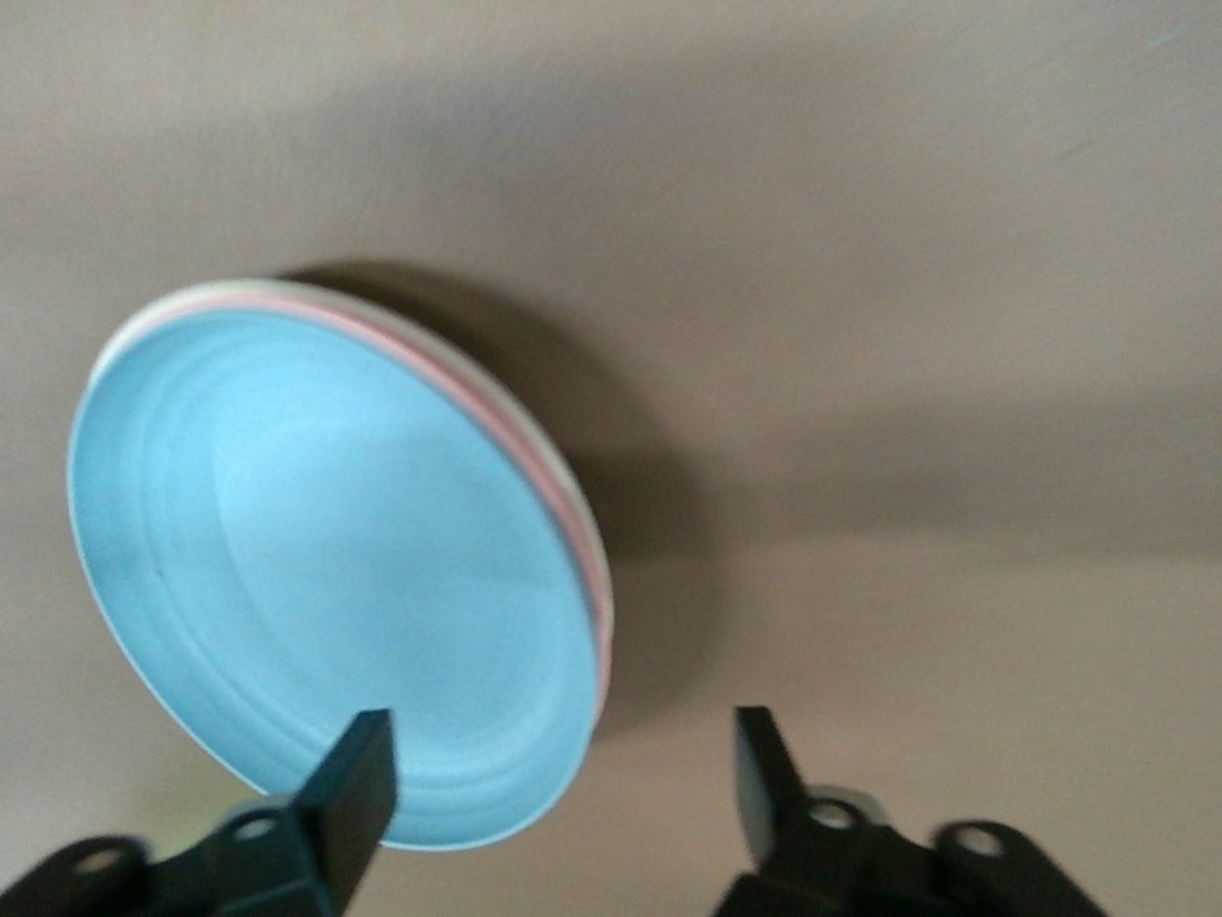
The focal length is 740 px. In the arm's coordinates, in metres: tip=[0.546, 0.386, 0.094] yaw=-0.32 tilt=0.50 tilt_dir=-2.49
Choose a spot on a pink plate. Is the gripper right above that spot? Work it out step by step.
Pink plate: pixel (577, 526)
Where the gripper would land: (661, 509)
Error right in the image ≈ -0.016 m
Error up in the image ≈ 0.016 m, after correcting for the viewing angle (in raw pixels, the point is below the landing spot)
Image right, in the arm's axes = (cos(yaw), sin(yaw)) = (cos(-0.32), sin(-0.32)) = (0.949, -0.315)
Image up, in the arm's axes = (-sin(yaw), cos(yaw)) = (0.315, 0.949)
Move = error right × image right + error up × image up = -0.016 × (0.949, -0.315) + 0.016 × (0.315, 0.949) = (-0.010, 0.020) m
New position = tip + move = (0.546, 0.386) + (-0.010, 0.020) = (0.536, 0.406) m
Length of the move = √((-0.010)² + 0.020²) = 0.022 m
Lined up (within 0.02 m)? 0.022 ≥ 0.02, so no
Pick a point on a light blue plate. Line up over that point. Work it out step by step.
Light blue plate: pixel (327, 593)
Where the gripper would land: (661, 509)
Error right in the image ≈ -0.115 m
Error up in the image ≈ -0.039 m
Image right, in the arm's axes = (cos(yaw), sin(yaw)) = (cos(-0.32), sin(-0.32)) = (0.949, -0.315)
Image up, in the arm's axes = (-sin(yaw), cos(yaw)) = (0.315, 0.949)
Move = error right × image right + error up × image up = -0.115 × (0.949, -0.315) + (-0.039) × (0.315, 0.949) = (-0.121, -0.001) m
New position = tip + move = (0.546, 0.386) + (-0.121, -0.001) = (0.425, 0.385) m
Length of the move = √((-0.121)² + (-0.001)²) = 0.121 m
Lined up before moving (within 0.02 m)? 0.121 ≥ 0.02, so no
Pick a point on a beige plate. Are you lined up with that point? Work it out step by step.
Beige plate: pixel (182, 308)
Where the gripper would land: (661, 509)
Error right in the image ≈ -0.129 m
Error up in the image ≈ 0.070 m
Image right, in the arm's axes = (cos(yaw), sin(yaw)) = (cos(-0.32), sin(-0.32)) = (0.949, -0.315)
Image up, in the arm's axes = (-sin(yaw), cos(yaw)) = (0.315, 0.949)
Move = error right × image right + error up × image up = -0.129 × (0.949, -0.315) + 0.070 × (0.315, 0.949) = (-0.100, 0.107) m
New position = tip + move = (0.546, 0.386) + (-0.100, 0.107) = (0.446, 0.493) m
Length of the move = √((-0.100)² + 0.107²) = 0.146 m
Lined up (within 0.02 m)? 0.146 ≥ 0.02, so no
